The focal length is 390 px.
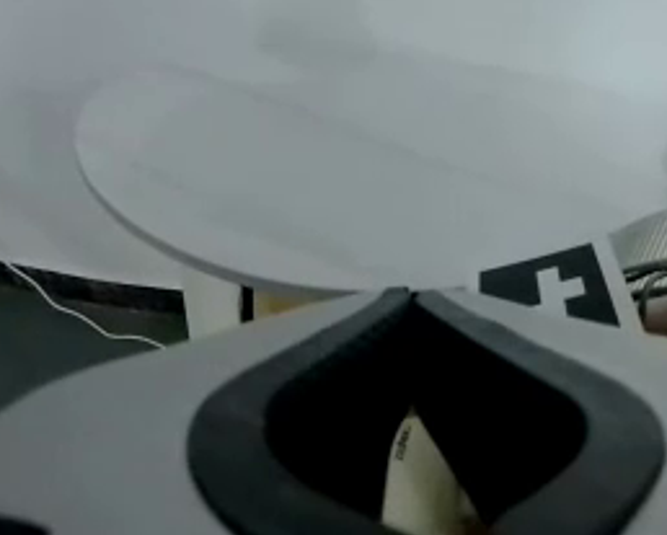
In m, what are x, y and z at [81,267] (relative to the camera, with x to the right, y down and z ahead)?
(-0.731, 0.044, 1.136)

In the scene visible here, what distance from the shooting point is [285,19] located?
0.71m

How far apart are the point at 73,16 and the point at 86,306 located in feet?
2.89

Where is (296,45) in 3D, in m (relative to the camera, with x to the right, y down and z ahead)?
(-0.097, -0.460, 0.745)

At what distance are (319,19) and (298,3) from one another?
56mm

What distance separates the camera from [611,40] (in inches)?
29.29

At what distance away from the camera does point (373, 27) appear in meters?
0.72

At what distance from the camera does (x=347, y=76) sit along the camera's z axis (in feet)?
2.48

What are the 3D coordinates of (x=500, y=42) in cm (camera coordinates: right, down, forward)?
(38.8, -51.0, 74.9)

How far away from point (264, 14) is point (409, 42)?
0.33m

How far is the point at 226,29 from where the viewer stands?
72.5cm

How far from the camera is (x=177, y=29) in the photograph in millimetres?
724

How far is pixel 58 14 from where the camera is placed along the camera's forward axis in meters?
0.69

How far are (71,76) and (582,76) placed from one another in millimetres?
1301

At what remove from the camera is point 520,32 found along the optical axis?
734 millimetres

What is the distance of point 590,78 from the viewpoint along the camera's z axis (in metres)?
0.82
